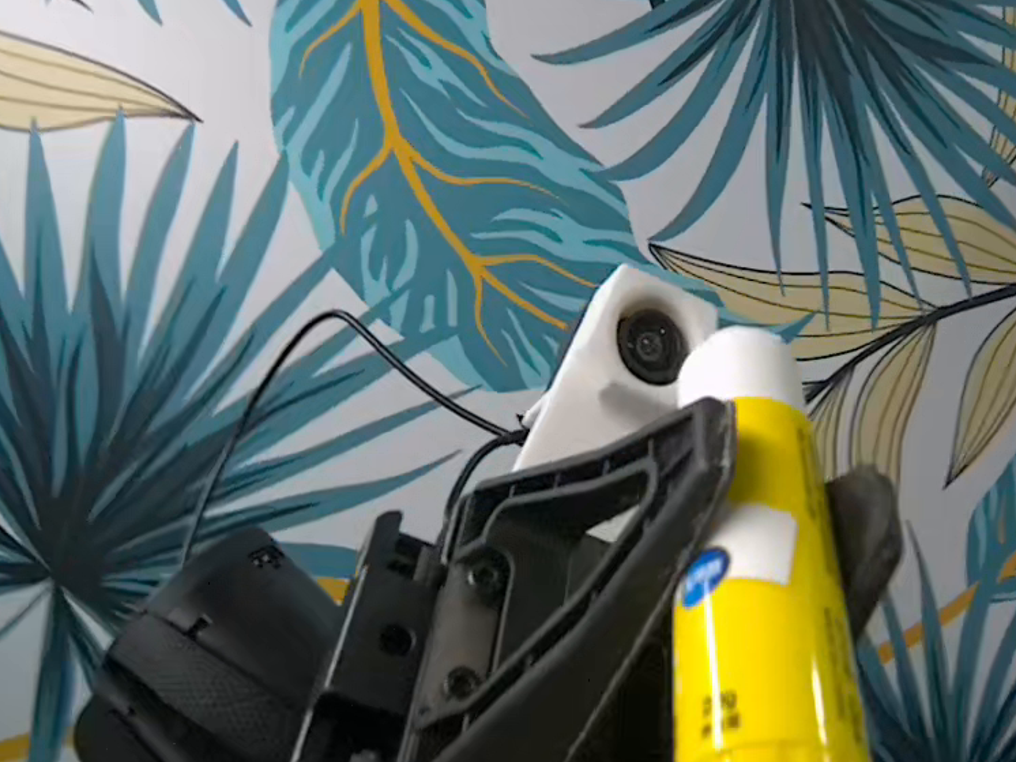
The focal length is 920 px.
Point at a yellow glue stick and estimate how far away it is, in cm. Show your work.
Pixel: (764, 693)
Edge pixels: (675, 651), (851, 649)
Span in the image = √((851 − 675)² + (651 − 649)²) = 176 px
Physical span ≈ 2.3 cm
Depth = focal length × physical span / span in the image = 920 × 2.3 / 176 = 12.0 cm
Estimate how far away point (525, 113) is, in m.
0.65
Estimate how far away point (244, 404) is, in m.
0.61
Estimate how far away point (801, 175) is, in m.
0.71
